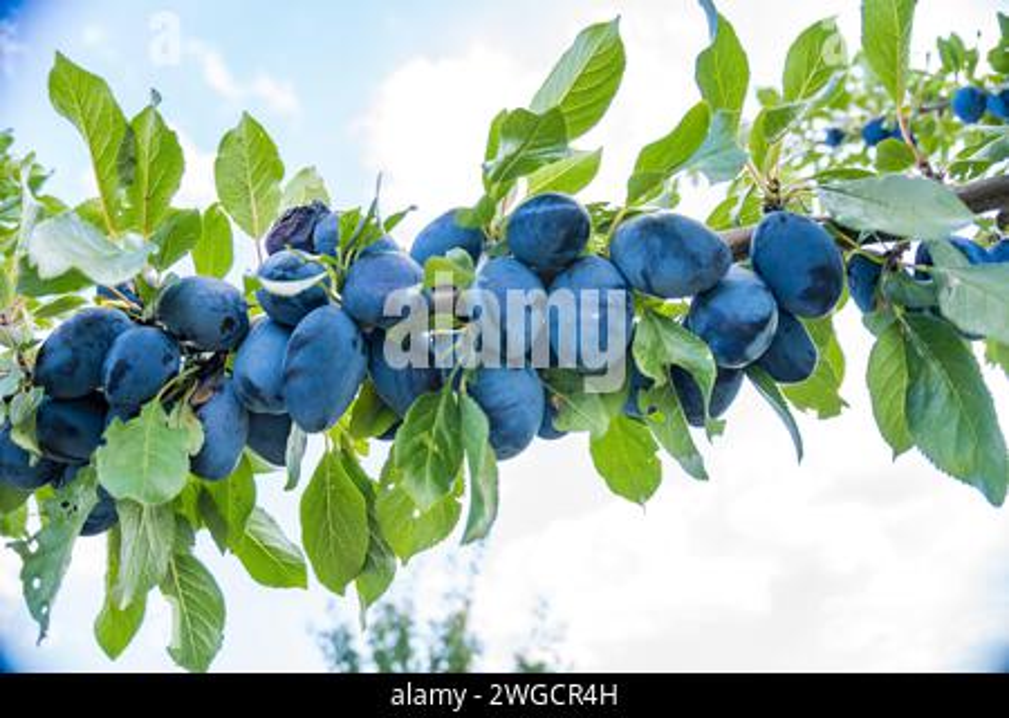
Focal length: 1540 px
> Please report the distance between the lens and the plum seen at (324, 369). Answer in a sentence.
The plum seen at (324, 369) has a depth from the camera of 0.457 m.
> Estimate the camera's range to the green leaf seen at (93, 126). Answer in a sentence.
Measured from the camera, the green leaf seen at (93, 126) is 0.518 m away.
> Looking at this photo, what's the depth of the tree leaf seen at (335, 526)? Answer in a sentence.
The photo places the tree leaf seen at (335, 526) at a depth of 0.545 m.
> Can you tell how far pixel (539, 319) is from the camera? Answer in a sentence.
The distance from the camera to pixel (539, 319) is 0.460 m.
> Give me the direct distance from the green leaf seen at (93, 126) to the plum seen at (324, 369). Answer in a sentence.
In the real scene, the green leaf seen at (93, 126) and the plum seen at (324, 369) are separated by 0.133 m, point to point.
